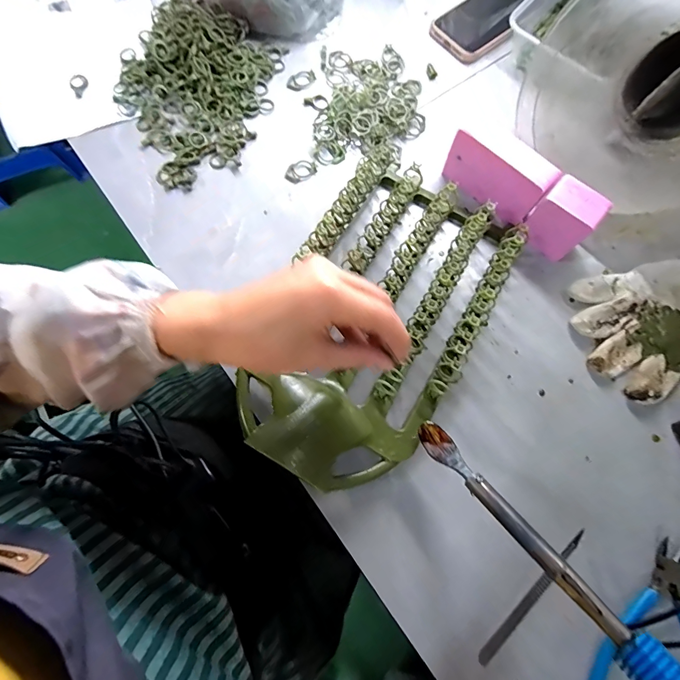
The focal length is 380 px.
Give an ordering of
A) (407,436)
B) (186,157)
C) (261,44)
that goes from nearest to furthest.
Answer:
(407,436), (186,157), (261,44)

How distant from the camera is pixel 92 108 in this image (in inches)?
18.39

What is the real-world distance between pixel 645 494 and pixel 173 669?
421 mm

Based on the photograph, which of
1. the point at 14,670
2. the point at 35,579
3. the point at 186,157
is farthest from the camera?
the point at 186,157

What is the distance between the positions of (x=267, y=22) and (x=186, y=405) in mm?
489

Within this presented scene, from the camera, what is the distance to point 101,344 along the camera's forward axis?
23.0 centimetres

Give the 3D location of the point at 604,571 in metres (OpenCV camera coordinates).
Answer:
(0.236, 0.206, 0.341)

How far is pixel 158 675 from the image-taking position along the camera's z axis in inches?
9.25

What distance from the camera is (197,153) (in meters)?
0.45

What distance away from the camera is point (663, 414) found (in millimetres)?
379

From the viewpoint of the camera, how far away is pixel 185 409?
0.49 metres

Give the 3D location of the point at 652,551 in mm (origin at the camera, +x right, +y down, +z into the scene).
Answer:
(283, 191, 346)

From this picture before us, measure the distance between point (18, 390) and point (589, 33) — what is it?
55.4 centimetres

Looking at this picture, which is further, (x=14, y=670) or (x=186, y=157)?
(x=186, y=157)

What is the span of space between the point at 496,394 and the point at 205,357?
0.28 m

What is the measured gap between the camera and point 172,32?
0.46 metres

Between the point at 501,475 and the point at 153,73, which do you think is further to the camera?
the point at 153,73

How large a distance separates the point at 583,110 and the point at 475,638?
59.7cm

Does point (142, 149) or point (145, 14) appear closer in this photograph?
point (142, 149)

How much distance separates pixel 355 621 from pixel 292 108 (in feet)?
3.74

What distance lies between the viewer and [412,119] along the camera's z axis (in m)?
0.46

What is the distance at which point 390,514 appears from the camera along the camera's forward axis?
350 millimetres

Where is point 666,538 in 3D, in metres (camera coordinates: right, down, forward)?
(0.299, 0.182, 0.350)
